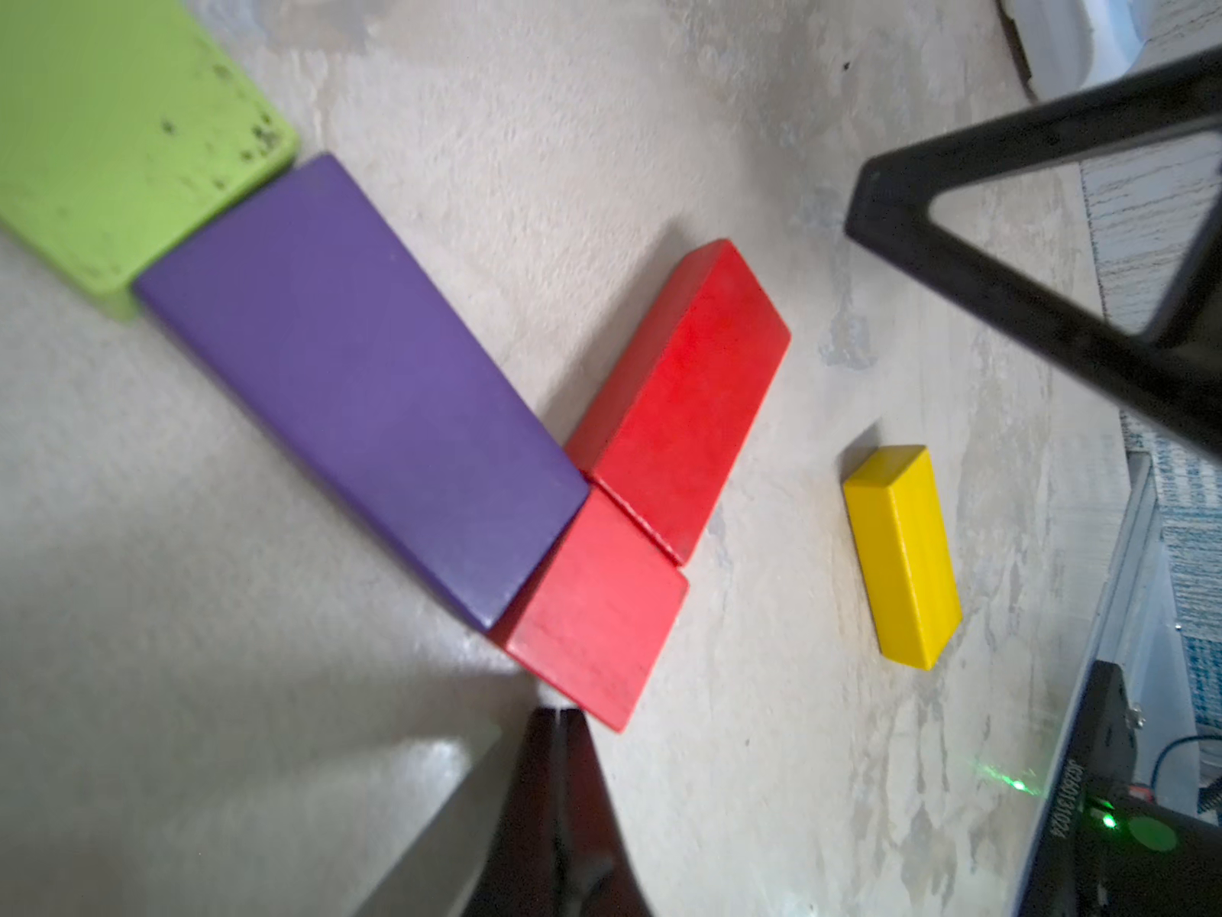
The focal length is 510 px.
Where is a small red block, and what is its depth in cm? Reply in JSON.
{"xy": [591, 610], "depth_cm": 8.6}
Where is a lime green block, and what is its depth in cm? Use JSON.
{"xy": [69, 136], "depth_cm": 5.2}
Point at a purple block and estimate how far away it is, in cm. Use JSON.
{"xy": [360, 380], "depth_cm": 6.7}
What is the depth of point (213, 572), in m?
0.069
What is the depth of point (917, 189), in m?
0.107
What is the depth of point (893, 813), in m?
0.170
